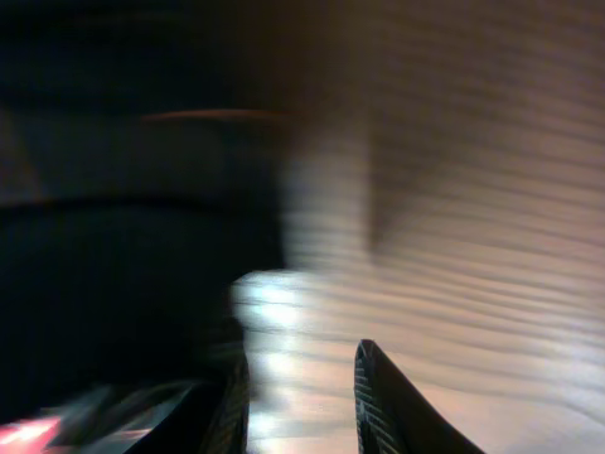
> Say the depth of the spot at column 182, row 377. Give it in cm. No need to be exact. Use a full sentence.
In camera coordinates, the spot at column 182, row 377 has a depth of 13 cm.
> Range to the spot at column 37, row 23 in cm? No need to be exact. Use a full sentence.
The image puts the spot at column 37, row 23 at a depth of 8 cm.
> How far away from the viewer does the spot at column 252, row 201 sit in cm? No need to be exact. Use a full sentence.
Relative to the camera, the spot at column 252, row 201 sits at a depth of 10 cm.
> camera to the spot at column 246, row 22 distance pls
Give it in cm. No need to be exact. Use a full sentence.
The spot at column 246, row 22 lies at roughly 9 cm from the camera.
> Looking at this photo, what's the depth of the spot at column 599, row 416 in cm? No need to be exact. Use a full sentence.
The distance from the camera to the spot at column 599, row 416 is 16 cm.
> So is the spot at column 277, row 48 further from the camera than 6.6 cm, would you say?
yes
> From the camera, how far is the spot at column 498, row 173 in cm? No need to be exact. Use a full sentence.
The range from the camera to the spot at column 498, row 173 is 11 cm.
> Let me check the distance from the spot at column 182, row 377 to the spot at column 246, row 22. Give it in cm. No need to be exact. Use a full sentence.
The spot at column 182, row 377 and the spot at column 246, row 22 are 10 cm apart.
